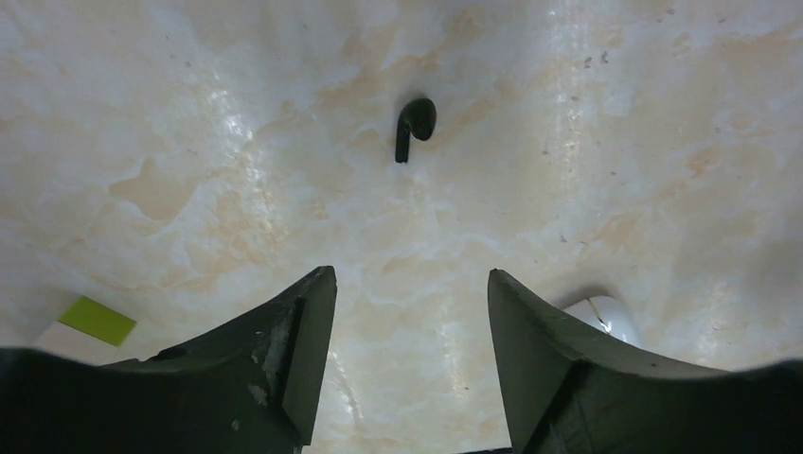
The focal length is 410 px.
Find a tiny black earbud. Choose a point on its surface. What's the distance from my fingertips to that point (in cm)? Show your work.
Where the fingertips would meet: at (408, 280), depth ~ 14.9 cm
Tiny black earbud: at (417, 117), depth ~ 17.3 cm
Ahead = object depth - fingertip depth = 17.3 - 14.9 = 2.4 cm
Right of the fingertips ~ 0.4 cm
Down from the fingertips ~ -6.6 cm
Straight-line distance = sqrt(ahead**2 + right**2 + down**2) = sqrt(2.4**2 + 0.4**2 + (-6.6)**2) = 7.0 cm
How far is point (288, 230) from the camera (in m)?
0.207
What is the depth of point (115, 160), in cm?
18.6
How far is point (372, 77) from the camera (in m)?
0.171
